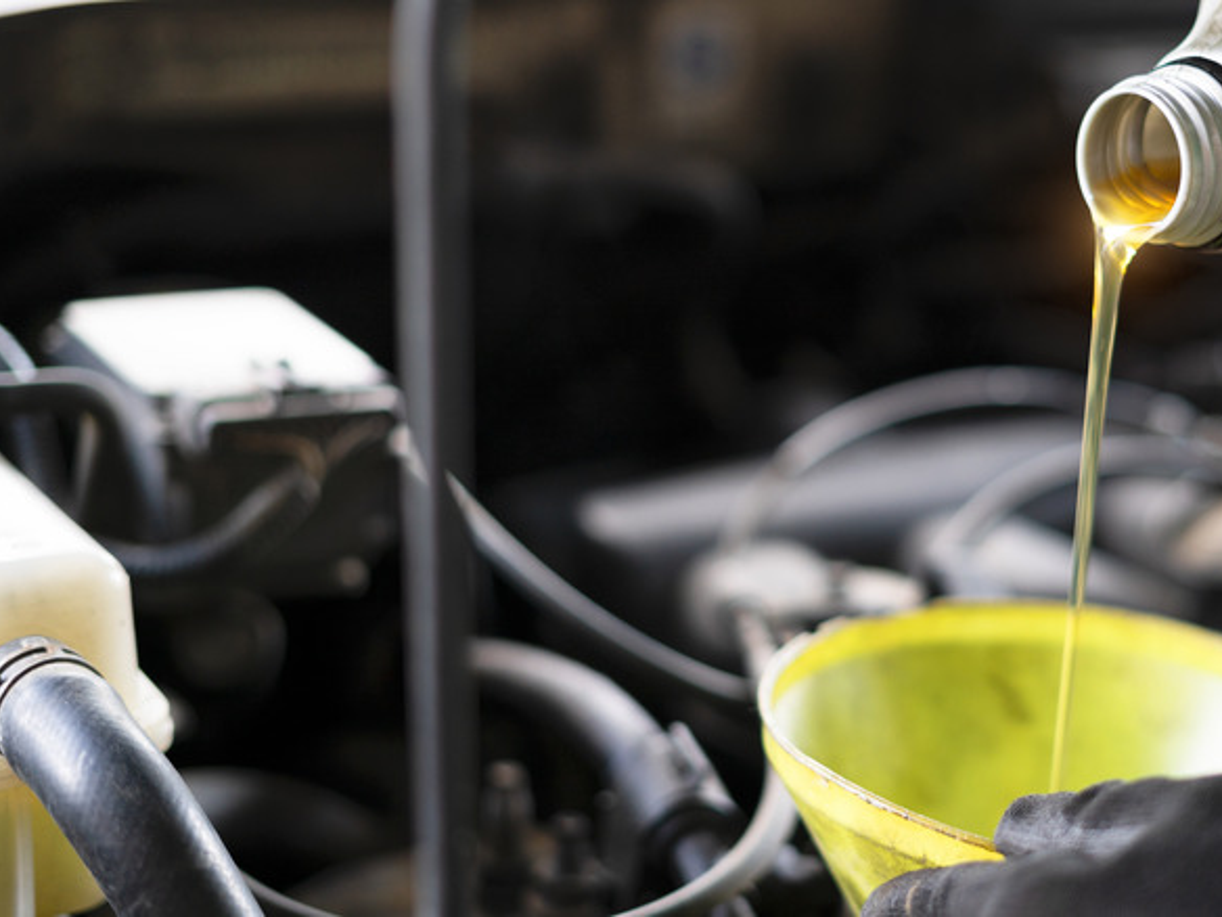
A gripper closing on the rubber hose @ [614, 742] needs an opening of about 19mm.
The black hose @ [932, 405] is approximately 14mm in width.
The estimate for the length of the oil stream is 126mm.
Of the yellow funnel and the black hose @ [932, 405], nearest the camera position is the yellow funnel.
